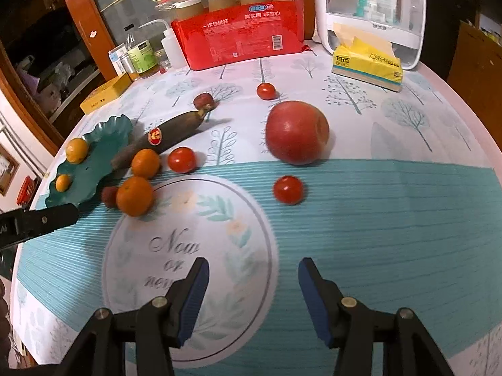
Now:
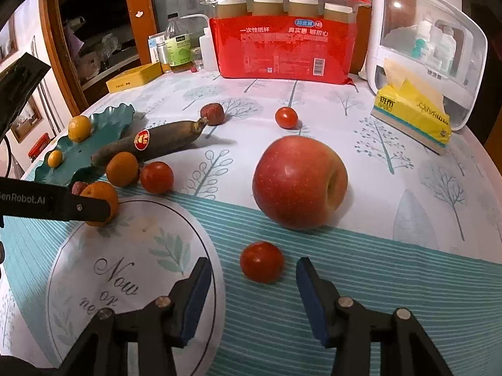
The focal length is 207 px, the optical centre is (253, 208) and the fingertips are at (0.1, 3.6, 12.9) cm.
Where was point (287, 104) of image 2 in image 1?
[261, 80]
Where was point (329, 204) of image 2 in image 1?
[322, 141]
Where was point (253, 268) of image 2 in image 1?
[285, 194]
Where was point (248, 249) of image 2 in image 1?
[276, 183]
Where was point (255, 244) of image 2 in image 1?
[280, 178]
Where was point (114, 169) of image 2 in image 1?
[140, 165]
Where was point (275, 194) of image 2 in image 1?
[285, 142]
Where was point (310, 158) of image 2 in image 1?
[300, 114]
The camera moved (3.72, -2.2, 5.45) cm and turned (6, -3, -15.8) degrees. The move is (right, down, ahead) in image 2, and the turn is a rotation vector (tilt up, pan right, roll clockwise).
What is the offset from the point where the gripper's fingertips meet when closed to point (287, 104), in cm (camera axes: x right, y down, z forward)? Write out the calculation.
Match in image 1: (261, 80)
Lens distortion: too large to triangulate
Estimated depth: about 29.2 cm
Right of the camera: about 5.3 cm
Down from the camera: about -16.3 cm
Offset = (right, down, depth) - fingertips = (5.3, -16.3, 29.2) - (0.1, 3.6, 12.9) = (5.2, -19.9, 16.3) cm
Would the fingertips close on that exact spot? no
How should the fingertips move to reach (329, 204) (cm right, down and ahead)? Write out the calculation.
Match in image 1: (322, 141)
Lens distortion: too large to triangulate
Estimated depth: about 12.8 cm
Right of the camera: about 4.9 cm
Down from the camera: about -0.2 cm
Offset = (right, down, depth) - fingertips = (4.9, -0.2, 12.8) - (0.1, 3.6, 12.9) = (4.8, -3.8, -0.1) cm
Would the fingertips close on that exact spot? no
